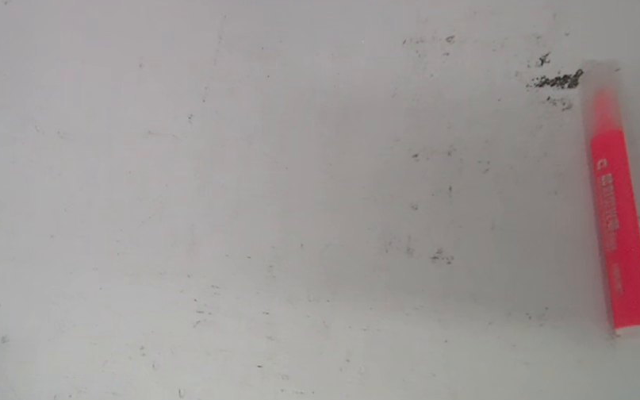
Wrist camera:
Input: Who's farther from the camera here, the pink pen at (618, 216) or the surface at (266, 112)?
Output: the surface at (266, 112)
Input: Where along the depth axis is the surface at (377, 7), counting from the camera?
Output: approximately 35.4 centimetres
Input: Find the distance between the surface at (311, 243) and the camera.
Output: approximately 29.8 centimetres
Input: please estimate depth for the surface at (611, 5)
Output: approximately 33.3 centimetres
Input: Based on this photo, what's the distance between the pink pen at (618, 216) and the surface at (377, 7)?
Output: approximately 17.9 centimetres
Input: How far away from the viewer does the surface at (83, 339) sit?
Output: approximately 29.0 centimetres
